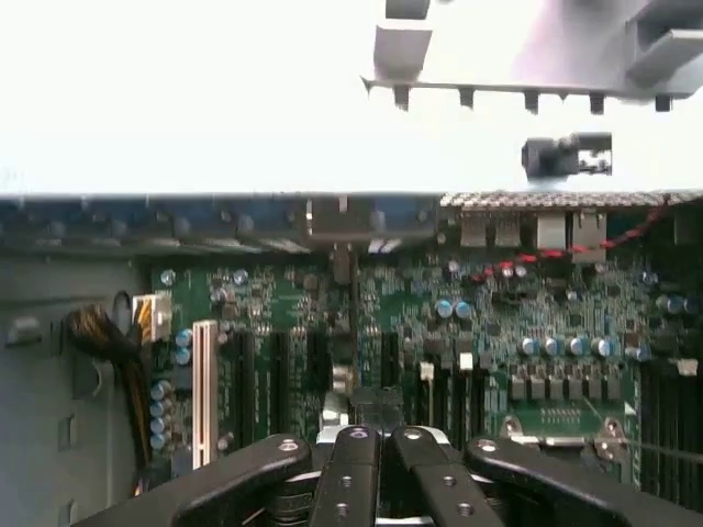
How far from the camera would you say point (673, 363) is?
22.5cm

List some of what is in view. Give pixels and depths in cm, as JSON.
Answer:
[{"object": "motherboard", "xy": [494, 318], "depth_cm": 24.0}]

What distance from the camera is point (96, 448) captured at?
0.206 metres

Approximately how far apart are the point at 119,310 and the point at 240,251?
0.236 feet

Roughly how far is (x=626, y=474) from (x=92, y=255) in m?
0.302

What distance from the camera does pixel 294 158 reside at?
0.093 m

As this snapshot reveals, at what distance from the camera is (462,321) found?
24.1 centimetres

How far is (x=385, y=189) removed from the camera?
0.093 metres

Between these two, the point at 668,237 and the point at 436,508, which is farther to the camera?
the point at 668,237

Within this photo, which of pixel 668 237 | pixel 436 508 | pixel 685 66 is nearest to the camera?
pixel 436 508

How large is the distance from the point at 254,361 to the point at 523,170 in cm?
19.0

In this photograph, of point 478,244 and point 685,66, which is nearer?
point 478,244

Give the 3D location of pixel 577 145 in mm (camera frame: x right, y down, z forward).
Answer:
(49, -27, 93)

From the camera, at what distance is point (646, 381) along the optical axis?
237 mm

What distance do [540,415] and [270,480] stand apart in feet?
0.638

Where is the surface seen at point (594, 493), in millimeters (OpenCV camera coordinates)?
(47, 43, 82)

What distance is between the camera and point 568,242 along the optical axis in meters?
0.215

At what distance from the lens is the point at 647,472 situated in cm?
23.6
